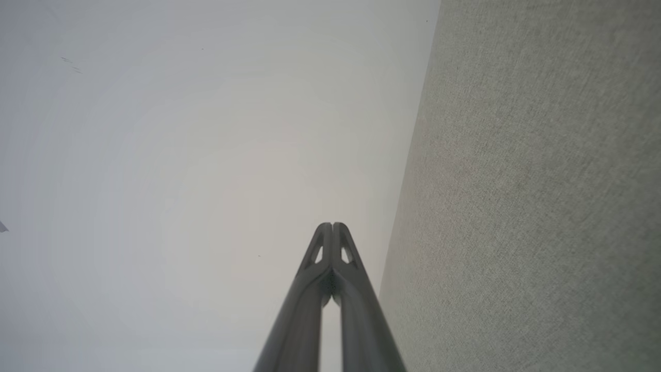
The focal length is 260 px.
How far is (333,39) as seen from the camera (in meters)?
0.458

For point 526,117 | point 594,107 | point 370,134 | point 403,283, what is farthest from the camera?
point 370,134

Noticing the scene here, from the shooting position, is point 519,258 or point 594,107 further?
point 519,258

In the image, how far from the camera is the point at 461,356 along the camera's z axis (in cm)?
22.0

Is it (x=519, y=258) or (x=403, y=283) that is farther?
(x=403, y=283)

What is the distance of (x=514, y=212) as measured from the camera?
0.530ft

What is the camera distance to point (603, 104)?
0.109 m

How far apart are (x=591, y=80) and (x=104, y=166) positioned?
69.7cm

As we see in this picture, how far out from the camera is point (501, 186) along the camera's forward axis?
0.173 metres

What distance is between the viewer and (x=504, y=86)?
171mm

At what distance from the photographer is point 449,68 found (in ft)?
0.824

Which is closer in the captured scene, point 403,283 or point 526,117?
point 526,117

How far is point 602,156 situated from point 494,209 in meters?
0.075

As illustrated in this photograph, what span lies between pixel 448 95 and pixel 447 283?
18.4 centimetres

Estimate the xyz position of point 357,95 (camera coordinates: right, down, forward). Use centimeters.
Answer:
(5.5, -17.9, 51.0)

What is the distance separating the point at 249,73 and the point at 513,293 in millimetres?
489

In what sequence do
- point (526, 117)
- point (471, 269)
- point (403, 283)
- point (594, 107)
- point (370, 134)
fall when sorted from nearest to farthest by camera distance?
point (594, 107) → point (526, 117) → point (471, 269) → point (403, 283) → point (370, 134)

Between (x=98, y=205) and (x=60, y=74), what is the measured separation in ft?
0.877

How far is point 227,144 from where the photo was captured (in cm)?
51.8

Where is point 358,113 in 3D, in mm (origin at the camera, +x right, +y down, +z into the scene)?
(60, -148, 528)

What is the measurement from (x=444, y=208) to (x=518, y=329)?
0.377ft

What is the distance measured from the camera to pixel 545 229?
0.139 metres

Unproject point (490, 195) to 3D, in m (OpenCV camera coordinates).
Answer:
(0.117, 0.007, 0.184)
